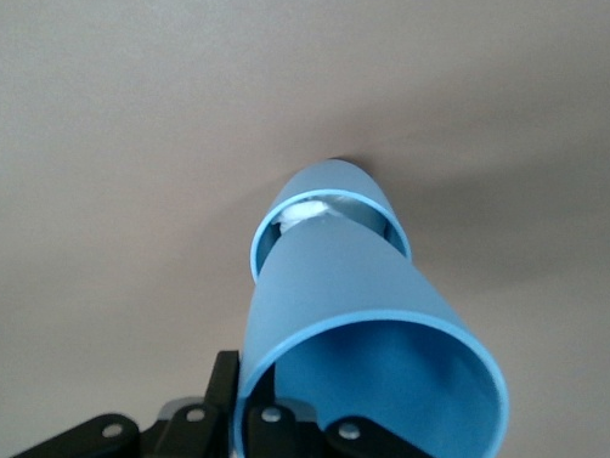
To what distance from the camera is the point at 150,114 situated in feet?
1.033

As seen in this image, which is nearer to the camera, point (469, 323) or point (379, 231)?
point (379, 231)

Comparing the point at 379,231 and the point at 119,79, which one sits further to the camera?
the point at 119,79

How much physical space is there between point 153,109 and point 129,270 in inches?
5.10

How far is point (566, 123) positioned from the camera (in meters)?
0.301

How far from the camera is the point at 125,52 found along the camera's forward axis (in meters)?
0.300

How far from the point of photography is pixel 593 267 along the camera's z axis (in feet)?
1.108

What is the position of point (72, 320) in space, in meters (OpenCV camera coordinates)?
(-0.195, 0.077, 0.386)

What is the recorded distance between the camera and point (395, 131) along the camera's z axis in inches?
12.18

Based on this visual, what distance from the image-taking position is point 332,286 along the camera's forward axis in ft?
0.477

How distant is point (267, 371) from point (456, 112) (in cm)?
22.4

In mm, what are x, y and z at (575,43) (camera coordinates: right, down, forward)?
(161, -111, 283)

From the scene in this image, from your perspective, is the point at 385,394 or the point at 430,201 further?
the point at 430,201

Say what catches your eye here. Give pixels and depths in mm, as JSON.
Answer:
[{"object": "sky-blue cup", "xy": [373, 355], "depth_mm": 204}]

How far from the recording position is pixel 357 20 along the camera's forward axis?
28.4 centimetres

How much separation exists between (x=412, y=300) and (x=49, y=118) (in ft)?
0.975

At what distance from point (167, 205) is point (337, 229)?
17.8cm

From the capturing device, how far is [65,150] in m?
0.329
